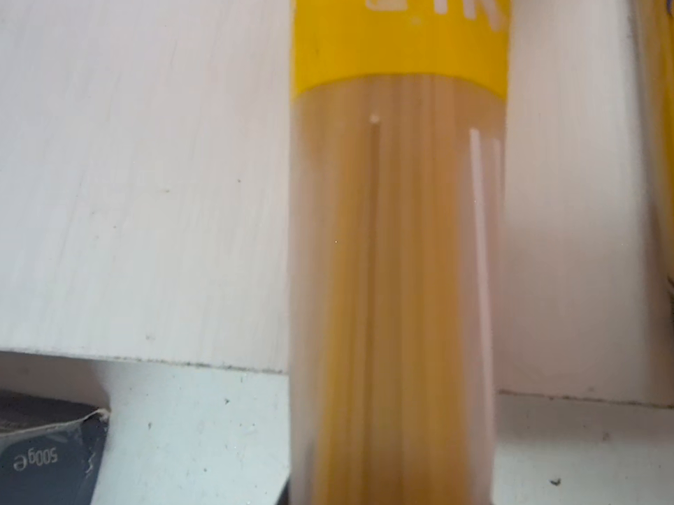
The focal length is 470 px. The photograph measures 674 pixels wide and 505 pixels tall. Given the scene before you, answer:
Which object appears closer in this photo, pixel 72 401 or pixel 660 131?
pixel 660 131

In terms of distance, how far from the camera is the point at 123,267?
0.169 metres

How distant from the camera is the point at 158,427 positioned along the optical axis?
220 mm

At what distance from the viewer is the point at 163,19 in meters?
0.195

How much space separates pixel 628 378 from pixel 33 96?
0.235 m

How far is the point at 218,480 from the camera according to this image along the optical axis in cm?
20.8

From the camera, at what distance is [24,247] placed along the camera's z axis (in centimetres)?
18.1

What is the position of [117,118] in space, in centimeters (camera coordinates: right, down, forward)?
(-8.4, -5.0, 18.7)

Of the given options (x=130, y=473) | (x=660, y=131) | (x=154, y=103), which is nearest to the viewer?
(x=660, y=131)

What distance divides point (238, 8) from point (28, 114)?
0.093 m

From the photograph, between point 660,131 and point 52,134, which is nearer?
point 660,131

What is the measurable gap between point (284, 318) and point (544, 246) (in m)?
0.082

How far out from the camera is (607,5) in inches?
5.85

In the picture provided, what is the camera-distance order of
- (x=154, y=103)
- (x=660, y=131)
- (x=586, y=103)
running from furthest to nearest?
(x=154, y=103) → (x=586, y=103) → (x=660, y=131)

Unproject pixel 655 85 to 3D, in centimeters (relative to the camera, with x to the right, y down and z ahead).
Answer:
(9.0, -4.4, 12.0)

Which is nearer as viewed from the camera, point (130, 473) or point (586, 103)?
point (586, 103)

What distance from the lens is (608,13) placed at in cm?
14.8

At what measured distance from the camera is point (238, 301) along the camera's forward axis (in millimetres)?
156

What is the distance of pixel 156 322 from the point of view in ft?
0.527

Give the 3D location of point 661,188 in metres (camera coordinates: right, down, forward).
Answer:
(0.089, -0.016, 0.119)

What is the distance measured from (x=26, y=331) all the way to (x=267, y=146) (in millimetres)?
98

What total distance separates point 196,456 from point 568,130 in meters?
0.189

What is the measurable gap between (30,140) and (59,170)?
0.83 inches
